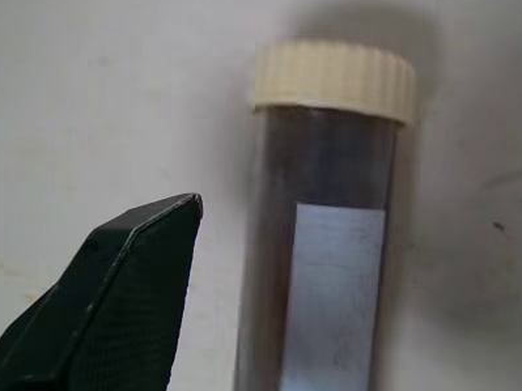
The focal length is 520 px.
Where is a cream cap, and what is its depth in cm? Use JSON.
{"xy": [336, 76], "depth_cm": 10.1}
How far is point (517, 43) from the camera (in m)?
0.119
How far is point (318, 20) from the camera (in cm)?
12.8
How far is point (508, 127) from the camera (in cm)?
11.8
